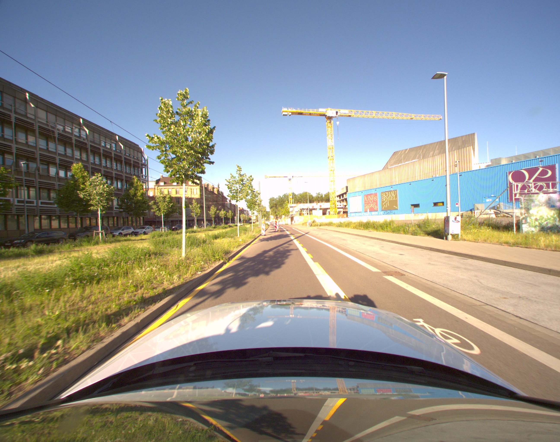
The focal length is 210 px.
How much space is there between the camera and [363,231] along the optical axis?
19504mm

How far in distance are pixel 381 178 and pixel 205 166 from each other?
248 ft

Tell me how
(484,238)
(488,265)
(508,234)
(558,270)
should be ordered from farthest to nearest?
(508,234)
(484,238)
(488,265)
(558,270)

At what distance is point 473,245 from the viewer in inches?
352

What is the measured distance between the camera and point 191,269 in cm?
622

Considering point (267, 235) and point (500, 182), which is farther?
point (500, 182)

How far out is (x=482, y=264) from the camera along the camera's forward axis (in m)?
6.34

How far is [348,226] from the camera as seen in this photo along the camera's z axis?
2766 cm

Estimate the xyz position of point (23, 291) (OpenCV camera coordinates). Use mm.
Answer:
(-4970, 1347, 3993)

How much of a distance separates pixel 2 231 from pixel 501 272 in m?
47.4

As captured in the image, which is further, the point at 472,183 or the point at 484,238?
the point at 472,183

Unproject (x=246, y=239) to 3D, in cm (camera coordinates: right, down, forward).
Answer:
(-273, 145, 1524)

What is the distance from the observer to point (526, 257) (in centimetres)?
621

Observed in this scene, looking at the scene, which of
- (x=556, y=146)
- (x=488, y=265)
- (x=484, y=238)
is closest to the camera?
(x=488, y=265)

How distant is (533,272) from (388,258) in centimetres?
355

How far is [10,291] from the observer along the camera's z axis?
397cm

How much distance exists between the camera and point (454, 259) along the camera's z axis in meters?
7.15

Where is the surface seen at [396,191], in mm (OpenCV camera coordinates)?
(24910, -6129, 46494)

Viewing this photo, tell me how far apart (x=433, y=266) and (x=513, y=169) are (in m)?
37.8

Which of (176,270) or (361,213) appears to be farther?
(361,213)

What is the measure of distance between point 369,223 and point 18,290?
22.9 meters

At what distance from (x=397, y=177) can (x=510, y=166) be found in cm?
3762

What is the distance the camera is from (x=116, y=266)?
18.5 ft
